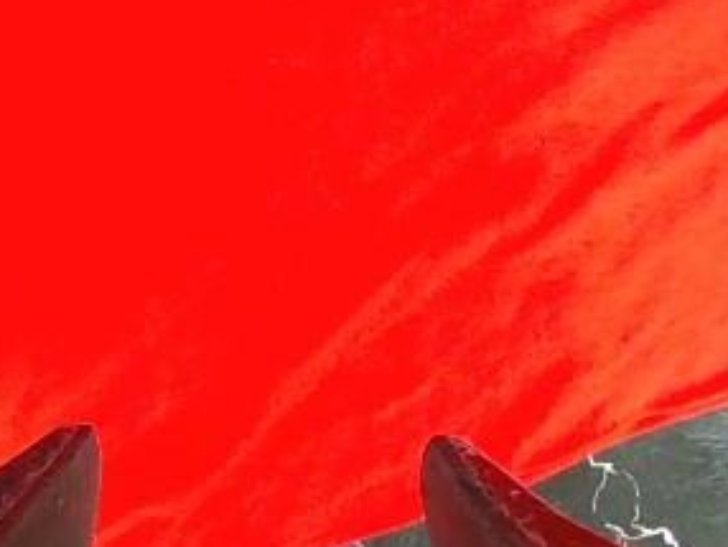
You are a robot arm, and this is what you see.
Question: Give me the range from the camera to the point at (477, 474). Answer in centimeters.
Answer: 12.2 centimeters

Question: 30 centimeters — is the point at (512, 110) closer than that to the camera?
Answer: yes

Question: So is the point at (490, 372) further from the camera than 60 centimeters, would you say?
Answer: no

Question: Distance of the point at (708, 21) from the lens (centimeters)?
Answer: 19.5 centimeters

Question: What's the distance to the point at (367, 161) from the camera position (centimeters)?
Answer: 18.9 centimeters

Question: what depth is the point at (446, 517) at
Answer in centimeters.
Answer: 13.3 centimeters

